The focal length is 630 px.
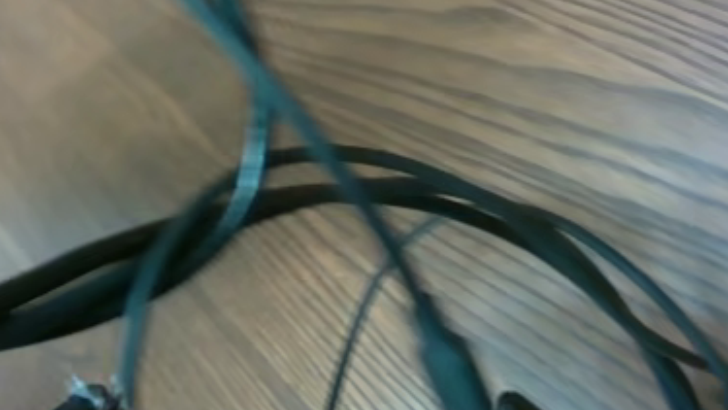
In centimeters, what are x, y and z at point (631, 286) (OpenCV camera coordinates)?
(9.1, 2.8, 22.4)

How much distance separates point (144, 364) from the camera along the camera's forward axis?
35.1 centimetres

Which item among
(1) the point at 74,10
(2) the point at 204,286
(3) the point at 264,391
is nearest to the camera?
(3) the point at 264,391

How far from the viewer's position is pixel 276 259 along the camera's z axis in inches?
12.15

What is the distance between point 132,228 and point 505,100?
237 millimetres

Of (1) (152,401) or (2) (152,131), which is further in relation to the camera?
(2) (152,131)

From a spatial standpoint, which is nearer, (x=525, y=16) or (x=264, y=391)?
(x=525, y=16)

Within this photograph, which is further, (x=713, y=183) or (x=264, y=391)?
(x=264, y=391)

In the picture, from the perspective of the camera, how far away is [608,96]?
0.236m

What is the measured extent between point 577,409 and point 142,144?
0.914 feet

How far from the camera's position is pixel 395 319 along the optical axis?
271mm

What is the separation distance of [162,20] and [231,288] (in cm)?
17.7

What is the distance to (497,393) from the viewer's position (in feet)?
0.802

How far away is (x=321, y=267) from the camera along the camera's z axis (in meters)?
0.294

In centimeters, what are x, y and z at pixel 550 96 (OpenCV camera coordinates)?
(7.1, -4.2, 24.7)

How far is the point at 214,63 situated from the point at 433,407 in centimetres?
21.7

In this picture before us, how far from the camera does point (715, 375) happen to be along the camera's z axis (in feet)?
0.684

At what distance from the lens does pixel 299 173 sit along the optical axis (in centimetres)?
30.6

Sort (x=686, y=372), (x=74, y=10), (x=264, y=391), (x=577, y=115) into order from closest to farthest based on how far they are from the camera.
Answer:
(x=686, y=372), (x=577, y=115), (x=264, y=391), (x=74, y=10)

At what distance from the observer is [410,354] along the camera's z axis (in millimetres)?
265

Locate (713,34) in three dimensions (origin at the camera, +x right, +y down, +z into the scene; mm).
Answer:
(118, -58, 220)

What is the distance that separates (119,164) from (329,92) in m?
0.162

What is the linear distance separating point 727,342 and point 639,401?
0.109 feet
